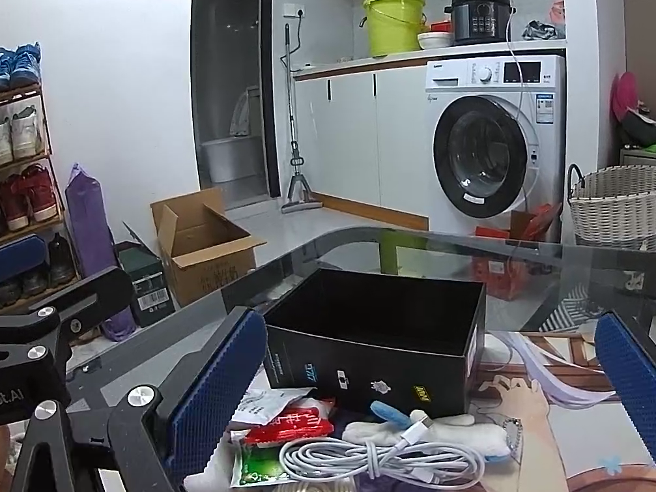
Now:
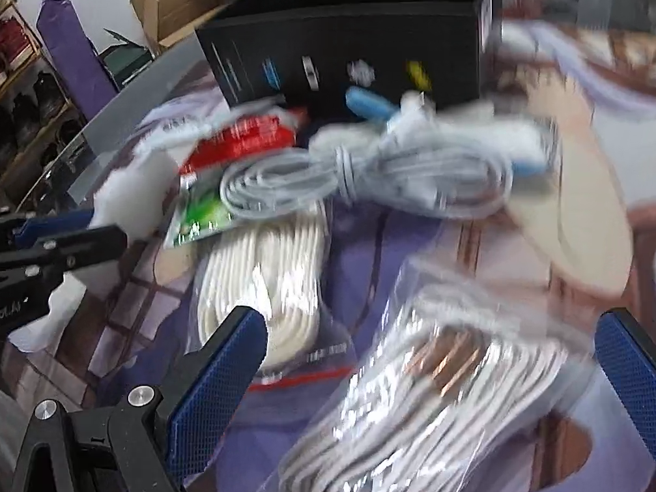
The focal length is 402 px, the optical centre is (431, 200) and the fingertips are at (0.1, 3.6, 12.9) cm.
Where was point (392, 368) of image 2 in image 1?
out of view
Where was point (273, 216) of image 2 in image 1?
[319, 480]
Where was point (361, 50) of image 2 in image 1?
[381, 373]
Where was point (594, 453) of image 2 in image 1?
out of view
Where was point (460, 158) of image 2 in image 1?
[449, 456]
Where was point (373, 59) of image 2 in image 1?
[389, 381]
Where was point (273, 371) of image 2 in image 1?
out of view
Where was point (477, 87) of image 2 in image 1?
[463, 402]
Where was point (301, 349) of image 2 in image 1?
out of view
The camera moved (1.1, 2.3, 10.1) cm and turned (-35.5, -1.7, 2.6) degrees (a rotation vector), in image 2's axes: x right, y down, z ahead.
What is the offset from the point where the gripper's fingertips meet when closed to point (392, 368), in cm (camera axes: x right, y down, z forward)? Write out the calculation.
Same point in image 1: out of view, so can't triangulate
Depth ≈ 12.0 cm
Right of the camera ≈ -1.3 cm
Down from the camera ≈ 5.4 cm
Offset = (right, down, depth) − fingertips = (-1.3, 5.4, 12.0) − (0.1, 3.6, 12.9) = (-1.4, 1.8, -0.9) cm
Would closing now pinch that exact spot? maybe
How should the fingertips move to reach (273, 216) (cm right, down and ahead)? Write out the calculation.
Same point in image 1: (319, 480)
Lens distortion: too large to triangulate
Depth ≈ 15.9 cm
Right of the camera ≈ -6.7 cm
Down from the camera ≈ 0.7 cm
Offset = (right, down, depth) − fingertips = (-6.7, 0.7, 15.9) − (0.1, 3.6, 12.9) = (-6.8, -2.9, 3.0) cm
Would closing now pinch that exact spot? no
